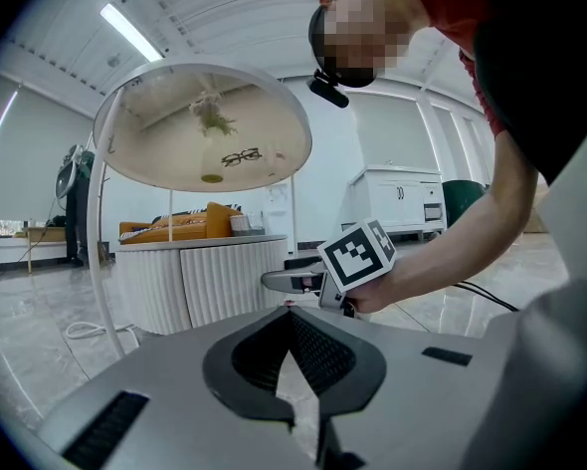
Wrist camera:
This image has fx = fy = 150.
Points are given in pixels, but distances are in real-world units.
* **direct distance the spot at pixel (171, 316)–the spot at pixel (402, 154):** 9.0 feet
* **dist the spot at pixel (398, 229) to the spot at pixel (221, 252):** 5.3 feet
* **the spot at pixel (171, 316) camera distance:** 0.5 feet
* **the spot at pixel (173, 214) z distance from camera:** 6.3 feet
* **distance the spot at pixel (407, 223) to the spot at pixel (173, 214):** 10.1 feet
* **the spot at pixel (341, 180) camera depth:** 6.0 feet
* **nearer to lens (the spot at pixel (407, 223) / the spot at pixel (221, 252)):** the spot at pixel (221, 252)
